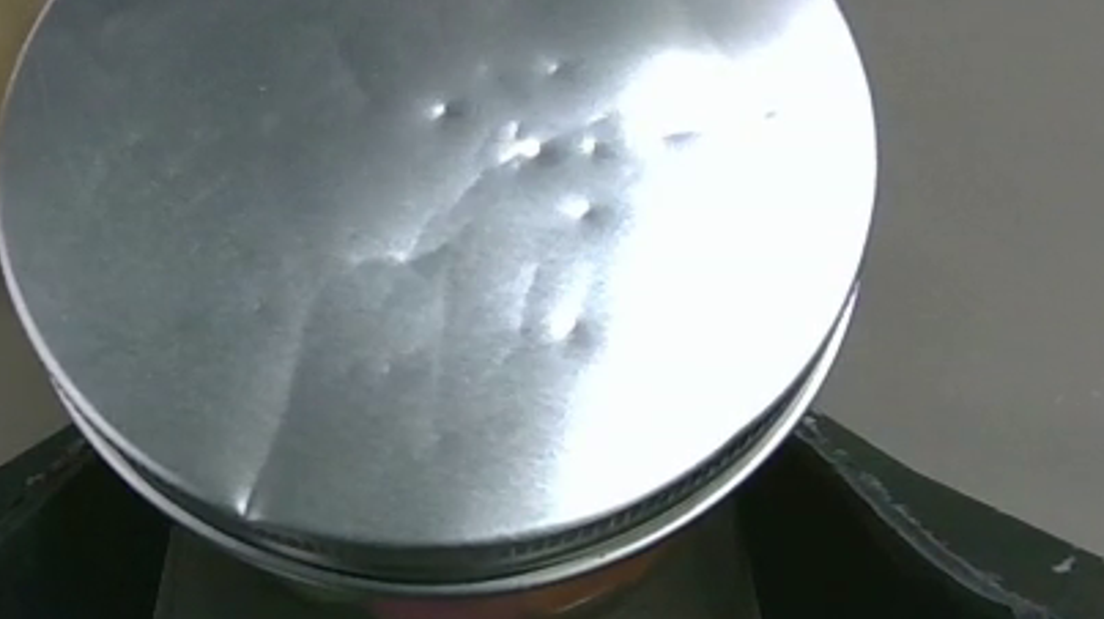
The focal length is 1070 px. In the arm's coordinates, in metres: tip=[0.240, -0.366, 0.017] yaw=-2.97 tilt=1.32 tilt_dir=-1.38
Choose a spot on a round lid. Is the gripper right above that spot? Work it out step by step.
Round lid: at (436, 176)
Spot straight below the gripper: (453, 413)
Error right in the image ≈ 0.004 m
Error up in the image ≈ 0.000 m
Image right, in the arm's axes = (cos(yaw), sin(yaw)) = (cos(-2.97), sin(-2.97)) = (-0.985, -0.171)
Image up, in the arm's axes = (-sin(yaw), cos(yaw)) = (0.171, -0.985)
Move = error right × image right + error up × image up = 0.004 × (-0.985, -0.171) + 0.000 × (0.171, -0.985) = (-0.004, -0.001) m
New position = tip + move = (0.240, -0.366) + (-0.004, -0.001) = (0.236, -0.367) m
Length of the move = √((-0.004)² + (-0.001)²) = 0.004 m
Lined up (within 0.02 m)? 0.004 < 0.02, so yes
